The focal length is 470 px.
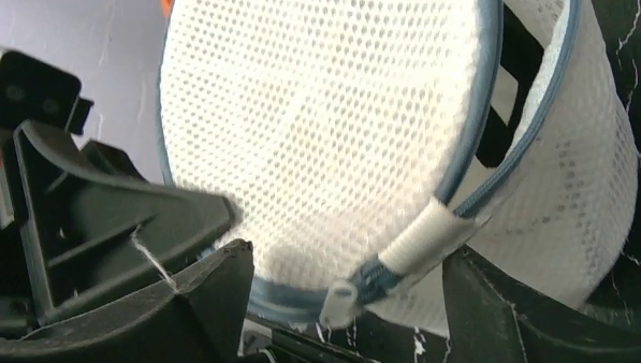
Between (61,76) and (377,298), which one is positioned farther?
(61,76)

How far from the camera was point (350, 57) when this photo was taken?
14.9 cm

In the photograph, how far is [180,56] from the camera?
206 mm

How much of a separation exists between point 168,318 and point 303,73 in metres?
0.103

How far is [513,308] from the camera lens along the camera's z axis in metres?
0.084

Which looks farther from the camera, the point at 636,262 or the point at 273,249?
the point at 636,262

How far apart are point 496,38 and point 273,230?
3.96 inches

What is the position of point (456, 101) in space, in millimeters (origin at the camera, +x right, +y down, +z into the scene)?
(34, -20, 112)

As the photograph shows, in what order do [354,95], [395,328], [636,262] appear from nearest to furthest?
[354,95] < [636,262] < [395,328]

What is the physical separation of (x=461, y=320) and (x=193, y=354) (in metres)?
0.066

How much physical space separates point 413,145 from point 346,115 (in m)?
0.032

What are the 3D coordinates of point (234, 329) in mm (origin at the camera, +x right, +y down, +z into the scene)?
(-23, 41, 130)

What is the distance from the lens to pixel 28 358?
0.054 meters

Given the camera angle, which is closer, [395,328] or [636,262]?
[636,262]

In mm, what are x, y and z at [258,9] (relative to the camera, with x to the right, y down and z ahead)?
(-23, -65, 180)

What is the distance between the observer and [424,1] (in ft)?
0.405

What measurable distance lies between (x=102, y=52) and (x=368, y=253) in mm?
720

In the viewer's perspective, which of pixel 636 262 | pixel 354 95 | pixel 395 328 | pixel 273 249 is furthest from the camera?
pixel 395 328

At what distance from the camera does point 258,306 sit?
0.167 m

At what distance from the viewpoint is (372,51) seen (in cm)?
14.1

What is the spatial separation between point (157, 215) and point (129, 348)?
0.128 meters

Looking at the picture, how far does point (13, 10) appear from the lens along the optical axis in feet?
2.253

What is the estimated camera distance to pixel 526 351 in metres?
0.070
